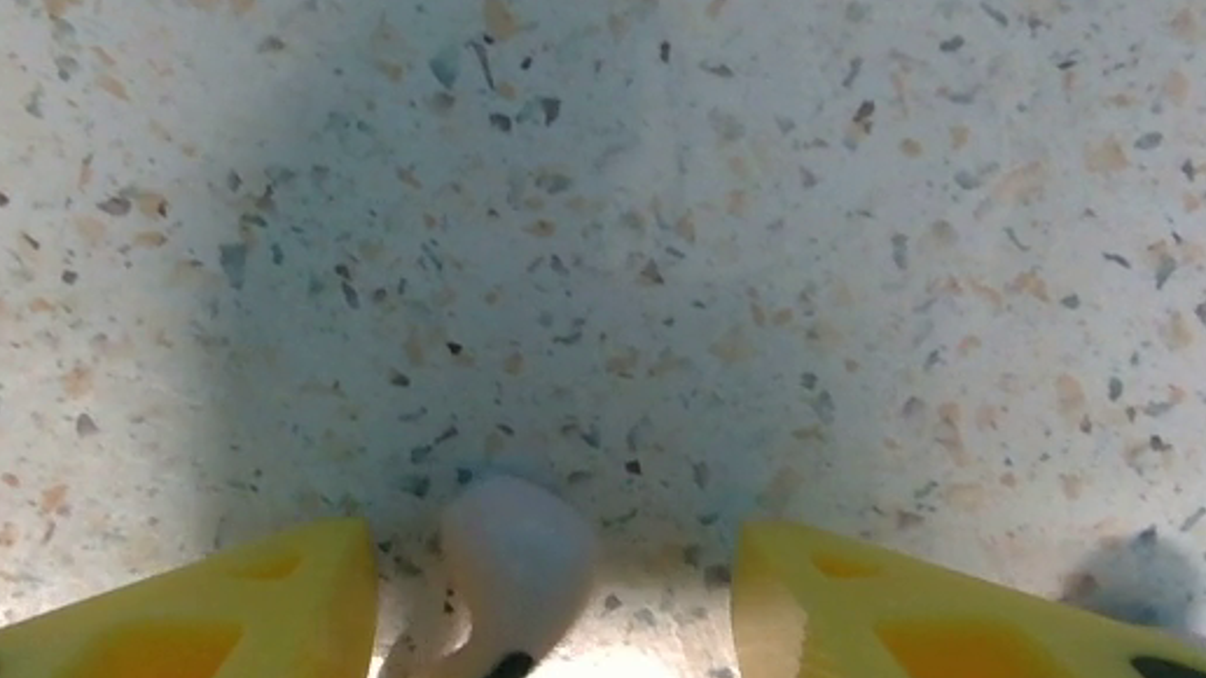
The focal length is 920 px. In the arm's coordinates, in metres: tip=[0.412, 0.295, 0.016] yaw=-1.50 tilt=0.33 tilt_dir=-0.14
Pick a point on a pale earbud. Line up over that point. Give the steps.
Pale earbud: pixel (520, 550)
Spot straight below the gripper: (554, 566)
Error right in the image ≈ -0.003 m
Error up in the image ≈ 0.004 m
Image right, in the arm's axes = (cos(yaw), sin(yaw)) = (cos(-1.50), sin(-1.50)) = (0.071, -0.997)
Image up, in the arm's axes = (-sin(yaw), cos(yaw)) = (0.997, 0.071)
Move = error right × image right + error up × image up = -0.003 × (0.071, -0.997) + 0.004 × (0.997, 0.071) = (0.004, 0.003) m
New position = tip + move = (0.412, 0.295) + (0.004, 0.003) = (0.416, 0.298) m
Length of the move = √(0.004² + 0.003²) = 0.005 m
Lined up already (within 0.02 m)? 0.005 < 0.02, so yes
